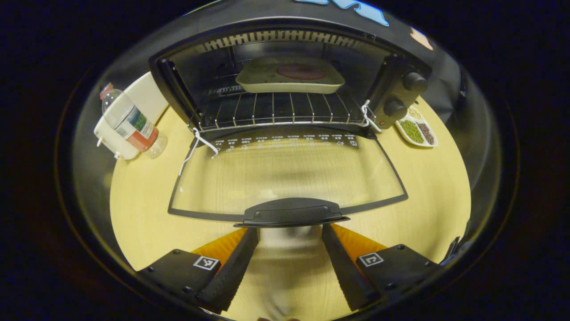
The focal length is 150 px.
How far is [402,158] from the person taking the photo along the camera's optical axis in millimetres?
200

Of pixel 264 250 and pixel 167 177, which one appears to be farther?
pixel 167 177

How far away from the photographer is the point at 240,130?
7.79 inches

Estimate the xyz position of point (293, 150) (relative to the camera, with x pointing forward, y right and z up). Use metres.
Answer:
(0.207, 0.012, 0.022)

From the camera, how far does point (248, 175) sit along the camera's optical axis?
0.618 ft

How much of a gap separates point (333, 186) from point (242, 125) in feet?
0.520

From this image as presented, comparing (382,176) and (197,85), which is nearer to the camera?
(197,85)

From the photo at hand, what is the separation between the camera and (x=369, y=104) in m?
0.158

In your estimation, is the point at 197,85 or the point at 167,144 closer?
the point at 197,85

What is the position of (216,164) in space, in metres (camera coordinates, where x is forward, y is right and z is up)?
(0.197, -0.104, -0.001)

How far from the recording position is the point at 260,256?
0.139 metres

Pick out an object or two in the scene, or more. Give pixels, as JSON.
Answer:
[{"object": "electric oven", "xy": [289, 53]}]

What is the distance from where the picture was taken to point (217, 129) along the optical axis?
0.183 meters

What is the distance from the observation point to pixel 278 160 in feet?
0.653

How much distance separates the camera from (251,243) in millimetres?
116

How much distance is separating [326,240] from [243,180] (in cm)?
13.3

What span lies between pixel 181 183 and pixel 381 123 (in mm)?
341

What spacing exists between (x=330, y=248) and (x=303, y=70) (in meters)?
0.274
